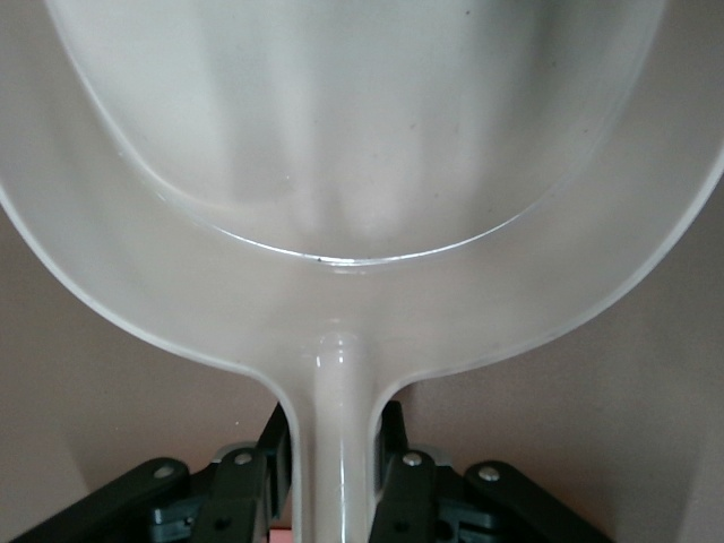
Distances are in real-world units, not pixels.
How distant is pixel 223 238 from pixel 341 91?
0.239ft

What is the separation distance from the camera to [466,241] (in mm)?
169

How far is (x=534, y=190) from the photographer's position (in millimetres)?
158

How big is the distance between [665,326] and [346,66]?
0.167 metres

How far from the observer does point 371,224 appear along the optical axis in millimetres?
172

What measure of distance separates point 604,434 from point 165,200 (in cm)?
22.4

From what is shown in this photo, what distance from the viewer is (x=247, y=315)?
0.488ft

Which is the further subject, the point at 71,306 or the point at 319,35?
the point at 71,306

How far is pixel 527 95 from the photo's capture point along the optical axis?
14.9 cm

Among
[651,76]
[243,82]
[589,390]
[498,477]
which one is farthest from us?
[589,390]

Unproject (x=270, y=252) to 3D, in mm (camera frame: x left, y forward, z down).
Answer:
(38, 177, -10)

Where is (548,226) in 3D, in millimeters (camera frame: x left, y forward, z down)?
(-62, 149, -17)

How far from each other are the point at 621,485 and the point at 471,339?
16.2 cm

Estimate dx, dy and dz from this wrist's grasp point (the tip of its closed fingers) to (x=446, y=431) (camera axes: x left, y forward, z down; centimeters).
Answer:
(-5.0, 5.3, 1.5)

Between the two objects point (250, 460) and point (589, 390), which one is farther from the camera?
point (589, 390)

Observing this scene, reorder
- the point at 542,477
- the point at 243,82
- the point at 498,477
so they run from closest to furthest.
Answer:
the point at 498,477 < the point at 243,82 < the point at 542,477

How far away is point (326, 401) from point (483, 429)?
0.112 meters

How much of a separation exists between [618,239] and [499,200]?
0.049 metres

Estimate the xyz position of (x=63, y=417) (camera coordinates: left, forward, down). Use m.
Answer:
(0.166, 0.239, 0.078)

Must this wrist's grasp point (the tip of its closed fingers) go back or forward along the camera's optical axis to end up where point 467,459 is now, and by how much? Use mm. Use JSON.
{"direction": "forward", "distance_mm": 59}

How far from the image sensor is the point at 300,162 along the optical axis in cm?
16.5

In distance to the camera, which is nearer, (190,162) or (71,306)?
(190,162)

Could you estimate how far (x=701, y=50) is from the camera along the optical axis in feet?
0.385

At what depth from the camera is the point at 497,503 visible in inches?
3.89

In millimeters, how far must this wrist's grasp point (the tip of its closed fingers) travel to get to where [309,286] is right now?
59

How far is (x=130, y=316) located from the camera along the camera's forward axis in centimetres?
13.1

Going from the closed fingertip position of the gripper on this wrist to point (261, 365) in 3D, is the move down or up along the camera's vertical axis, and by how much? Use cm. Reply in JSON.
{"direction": "up", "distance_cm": 3.5}
